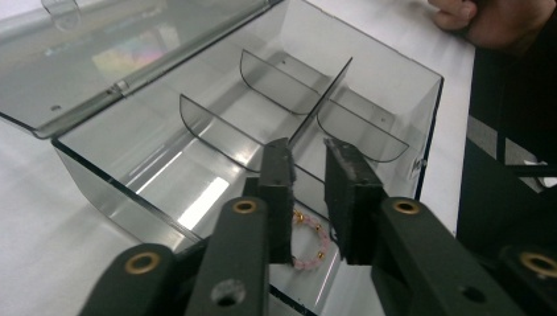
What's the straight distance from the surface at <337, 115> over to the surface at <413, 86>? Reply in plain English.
The distance is about 58 mm.

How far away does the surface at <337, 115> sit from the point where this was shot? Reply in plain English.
The depth is 208 mm.

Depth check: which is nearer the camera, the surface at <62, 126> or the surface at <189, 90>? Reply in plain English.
It's the surface at <62, 126>.

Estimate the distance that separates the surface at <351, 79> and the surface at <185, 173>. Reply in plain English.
Approximately 151 mm.

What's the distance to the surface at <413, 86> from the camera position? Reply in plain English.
It's 203 mm away.

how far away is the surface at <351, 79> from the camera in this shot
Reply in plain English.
229 mm from the camera.

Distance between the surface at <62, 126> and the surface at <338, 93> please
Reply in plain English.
I'd say 182 mm.

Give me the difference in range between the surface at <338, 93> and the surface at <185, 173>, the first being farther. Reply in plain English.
It's 77 mm farther away.

